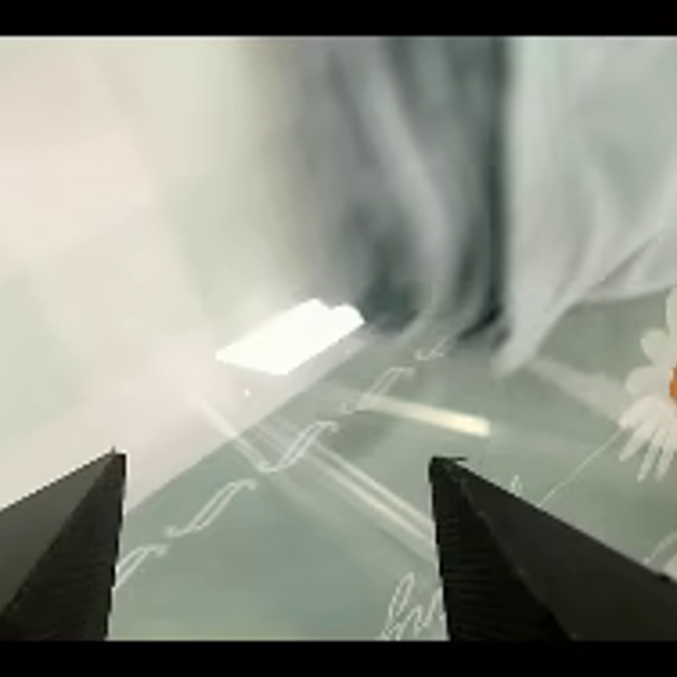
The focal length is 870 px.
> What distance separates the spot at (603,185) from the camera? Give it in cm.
Around 33.1cm.
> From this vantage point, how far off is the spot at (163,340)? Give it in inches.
Around 8.9in.
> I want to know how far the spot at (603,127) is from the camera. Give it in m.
Around 0.318m.
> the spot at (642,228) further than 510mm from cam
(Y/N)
N.
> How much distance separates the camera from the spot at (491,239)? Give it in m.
Around 0.300m.
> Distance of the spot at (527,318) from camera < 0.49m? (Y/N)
Y.
